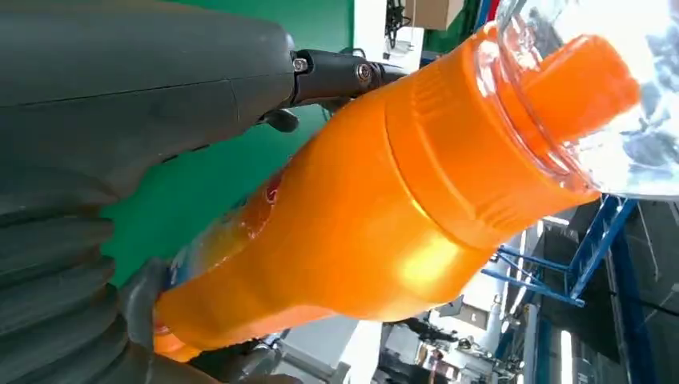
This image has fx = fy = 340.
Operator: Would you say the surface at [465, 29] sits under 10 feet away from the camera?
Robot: yes
